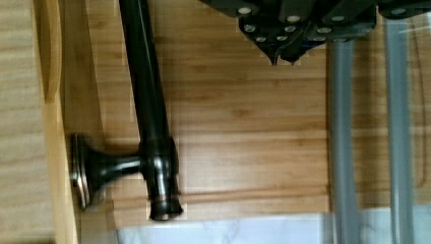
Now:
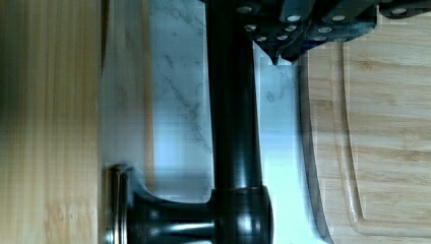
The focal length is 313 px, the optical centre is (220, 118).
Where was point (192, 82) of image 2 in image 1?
out of view
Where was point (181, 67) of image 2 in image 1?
out of view
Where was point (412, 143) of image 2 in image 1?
hidden
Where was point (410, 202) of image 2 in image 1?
hidden
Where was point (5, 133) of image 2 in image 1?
out of view
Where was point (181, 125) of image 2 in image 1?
out of view
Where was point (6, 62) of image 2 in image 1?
out of view
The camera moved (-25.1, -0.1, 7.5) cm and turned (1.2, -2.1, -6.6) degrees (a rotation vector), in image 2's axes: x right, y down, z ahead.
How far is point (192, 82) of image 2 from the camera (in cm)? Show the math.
Same point in image 1: out of view, so can't triangulate
Depth by eye ≈ 22.3 cm
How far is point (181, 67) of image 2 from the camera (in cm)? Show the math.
Same point in image 1: out of view, so can't triangulate
Depth by eye ≈ 22.4 cm
